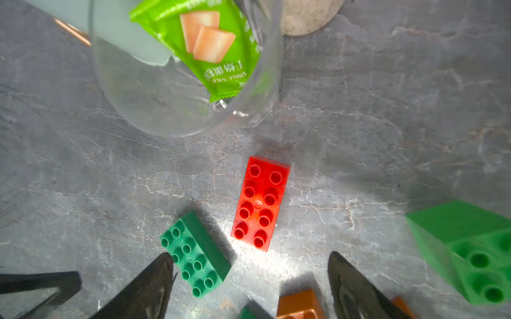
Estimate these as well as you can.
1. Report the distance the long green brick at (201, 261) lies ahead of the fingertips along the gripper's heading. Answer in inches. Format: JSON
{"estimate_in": 1.4}
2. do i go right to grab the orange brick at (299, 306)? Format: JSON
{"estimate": true}
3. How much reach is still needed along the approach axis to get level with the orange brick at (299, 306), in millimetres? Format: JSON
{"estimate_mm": 14}
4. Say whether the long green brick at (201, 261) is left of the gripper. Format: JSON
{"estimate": true}
